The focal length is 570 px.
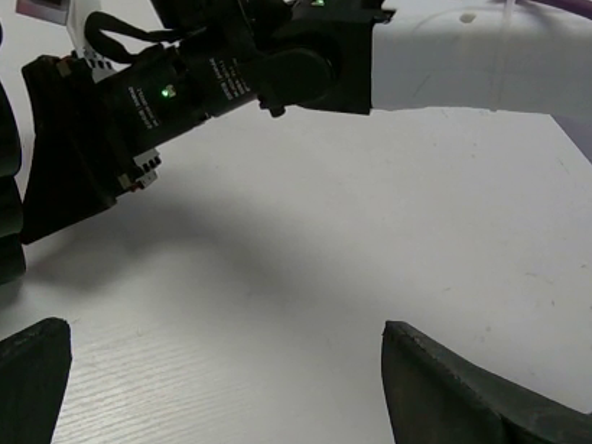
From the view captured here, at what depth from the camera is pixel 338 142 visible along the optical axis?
2.042 ft

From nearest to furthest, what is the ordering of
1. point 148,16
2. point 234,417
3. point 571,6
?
point 571,6 < point 234,417 < point 148,16

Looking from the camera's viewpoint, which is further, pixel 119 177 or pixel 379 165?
pixel 379 165

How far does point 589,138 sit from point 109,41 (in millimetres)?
707

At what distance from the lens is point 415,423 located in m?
0.12

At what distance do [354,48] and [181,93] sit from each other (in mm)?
113

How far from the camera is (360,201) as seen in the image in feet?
1.92

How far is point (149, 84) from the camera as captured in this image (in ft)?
1.16

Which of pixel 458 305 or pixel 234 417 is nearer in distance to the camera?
pixel 234 417

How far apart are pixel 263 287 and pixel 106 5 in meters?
0.36

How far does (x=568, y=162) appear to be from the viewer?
30.13 inches

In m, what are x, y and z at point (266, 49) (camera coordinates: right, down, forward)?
(-0.018, -0.099, 0.337)

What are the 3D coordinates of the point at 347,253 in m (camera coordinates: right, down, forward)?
(0.047, 0.030, 0.537)

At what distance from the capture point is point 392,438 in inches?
17.51

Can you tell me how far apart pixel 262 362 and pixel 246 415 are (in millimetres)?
46

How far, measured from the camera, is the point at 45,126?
0.35m

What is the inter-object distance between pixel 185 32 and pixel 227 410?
0.26 m

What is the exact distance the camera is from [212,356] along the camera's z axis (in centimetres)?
42.7

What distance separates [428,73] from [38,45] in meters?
0.40

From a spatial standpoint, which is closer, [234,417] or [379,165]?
[234,417]

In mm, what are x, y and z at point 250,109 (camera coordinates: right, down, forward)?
(-48, -117, 602)

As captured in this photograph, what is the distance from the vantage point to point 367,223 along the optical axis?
0.57m

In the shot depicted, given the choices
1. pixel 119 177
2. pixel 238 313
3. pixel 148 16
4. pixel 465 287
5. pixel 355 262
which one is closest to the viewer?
pixel 119 177
